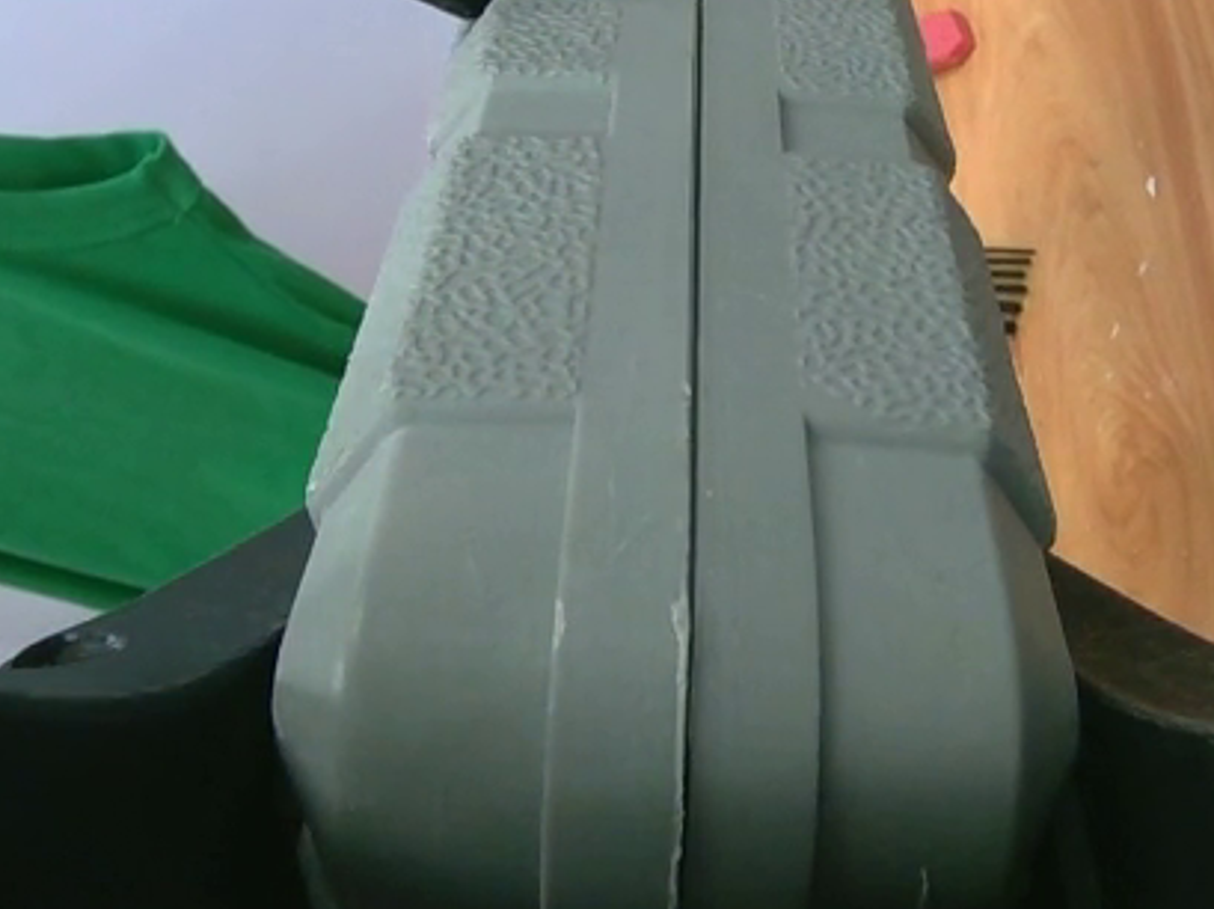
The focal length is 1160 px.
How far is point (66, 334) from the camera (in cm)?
46.4
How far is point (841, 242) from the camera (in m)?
0.085
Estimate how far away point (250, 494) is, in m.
0.547
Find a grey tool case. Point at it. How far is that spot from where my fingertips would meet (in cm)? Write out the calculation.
Where the fingertips would meet: at (671, 443), depth ≈ 14.9 cm
Grey tool case: at (669, 429), depth ≈ 7.3 cm
Ahead = object depth - fingertip depth = 7.3 - 14.9 = -7.6 cm
Right of the fingertips ≈ 0.0 cm
Down from the fingertips ≈ -1.0 cm
Distance = sqrt(ahead^2 + right^2 + down^2) = sqrt((-7.6)^2 + 0.0^2 + (-1.0)^2) = 7.7 cm
